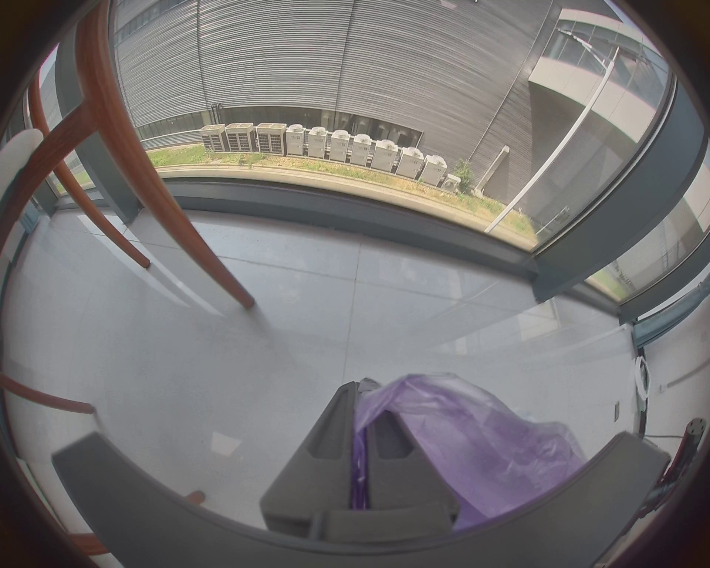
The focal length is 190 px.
Point [391, 144] has a depth from the camera of 37 cm.
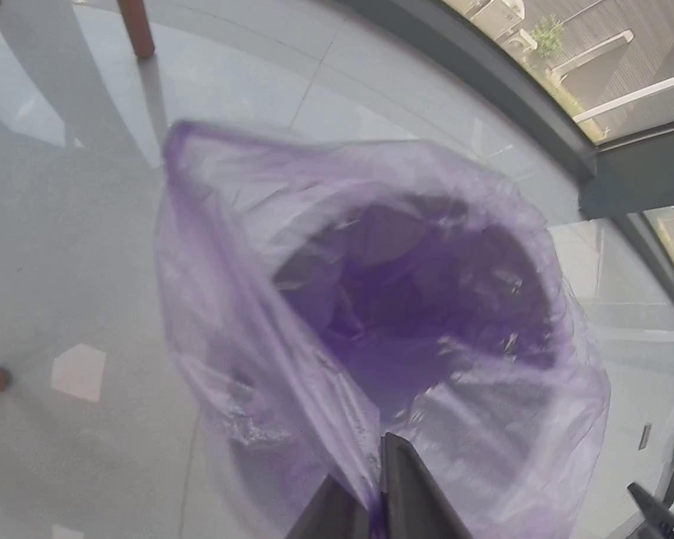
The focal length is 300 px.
Point [612, 253] has a depth from the camera of 65 cm.
